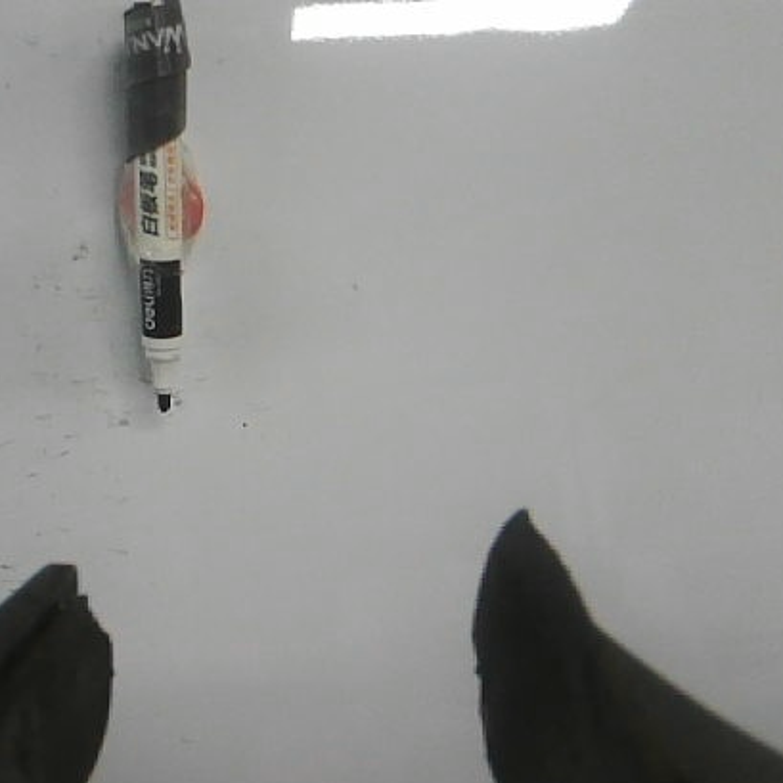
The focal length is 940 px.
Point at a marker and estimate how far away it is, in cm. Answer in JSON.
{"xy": [161, 196], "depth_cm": 31.0}
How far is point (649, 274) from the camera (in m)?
0.358
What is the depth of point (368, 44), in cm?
32.1
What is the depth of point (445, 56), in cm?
32.4
